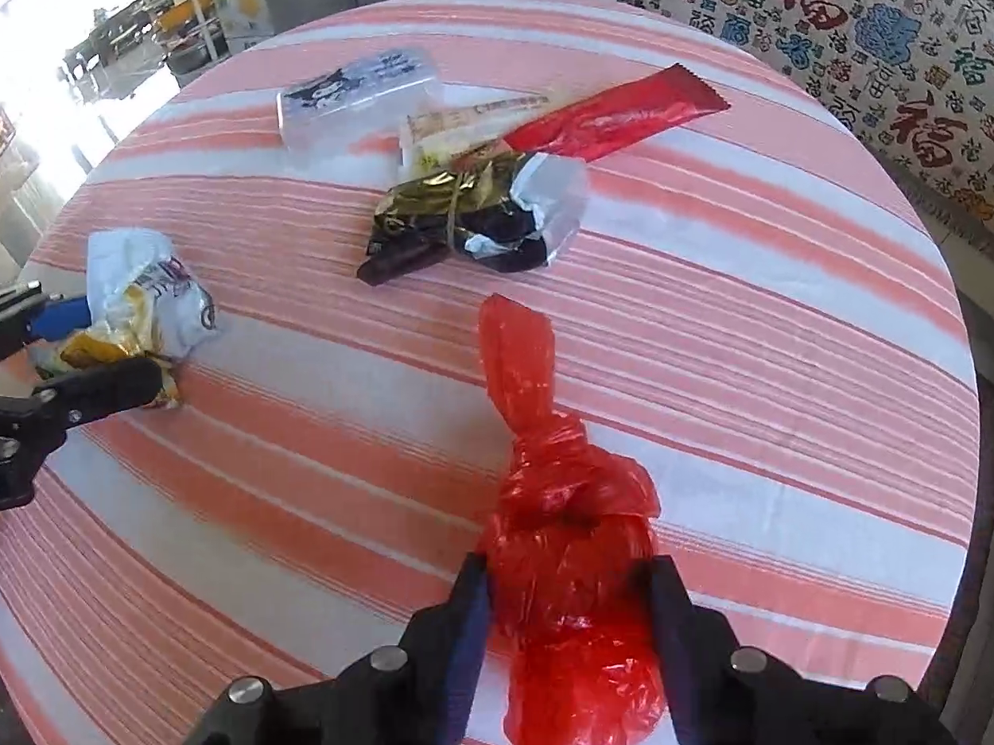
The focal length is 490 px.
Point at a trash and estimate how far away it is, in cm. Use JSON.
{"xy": [564, 541], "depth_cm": 11.6}
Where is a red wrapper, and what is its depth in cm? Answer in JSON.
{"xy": [622, 114], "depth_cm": 18.5}
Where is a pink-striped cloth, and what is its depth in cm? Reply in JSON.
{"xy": [750, 301], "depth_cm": 19.5}
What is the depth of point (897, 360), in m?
0.191
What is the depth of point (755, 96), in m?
0.270
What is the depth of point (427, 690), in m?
0.073
